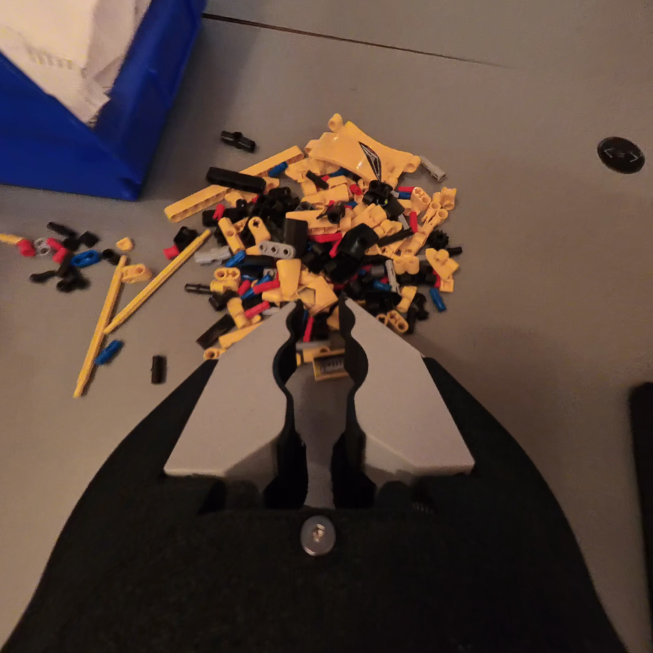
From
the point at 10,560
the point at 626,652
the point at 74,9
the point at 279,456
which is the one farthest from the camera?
the point at 74,9

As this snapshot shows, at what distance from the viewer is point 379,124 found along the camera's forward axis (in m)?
0.23

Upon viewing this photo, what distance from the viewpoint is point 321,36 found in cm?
25.8

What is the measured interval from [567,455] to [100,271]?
0.30 metres

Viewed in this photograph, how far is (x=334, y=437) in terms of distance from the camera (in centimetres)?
16.4

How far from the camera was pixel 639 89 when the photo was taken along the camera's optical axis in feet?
0.83

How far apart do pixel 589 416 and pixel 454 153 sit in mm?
198

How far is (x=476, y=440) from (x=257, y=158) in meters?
0.23

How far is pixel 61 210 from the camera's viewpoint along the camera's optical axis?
0.650 ft

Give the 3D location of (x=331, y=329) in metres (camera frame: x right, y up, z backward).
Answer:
(0.003, -0.002, -0.179)

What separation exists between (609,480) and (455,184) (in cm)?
20.4

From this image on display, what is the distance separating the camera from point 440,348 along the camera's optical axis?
0.18 meters

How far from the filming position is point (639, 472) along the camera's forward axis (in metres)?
0.16

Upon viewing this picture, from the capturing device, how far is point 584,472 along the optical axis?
0.16 m

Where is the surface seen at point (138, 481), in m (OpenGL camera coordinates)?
(-0.039, -0.032, -0.061)

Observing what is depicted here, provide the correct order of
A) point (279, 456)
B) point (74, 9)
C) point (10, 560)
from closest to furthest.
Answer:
point (279, 456) → point (10, 560) → point (74, 9)

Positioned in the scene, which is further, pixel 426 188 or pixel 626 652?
pixel 426 188

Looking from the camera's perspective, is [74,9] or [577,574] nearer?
[577,574]

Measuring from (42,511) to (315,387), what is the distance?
15.1cm

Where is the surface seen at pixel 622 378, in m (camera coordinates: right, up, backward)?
(0.178, -0.031, -0.180)

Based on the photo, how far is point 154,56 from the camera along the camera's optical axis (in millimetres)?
175

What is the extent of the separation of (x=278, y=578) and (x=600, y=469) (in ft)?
0.67

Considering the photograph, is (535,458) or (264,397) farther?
(535,458)
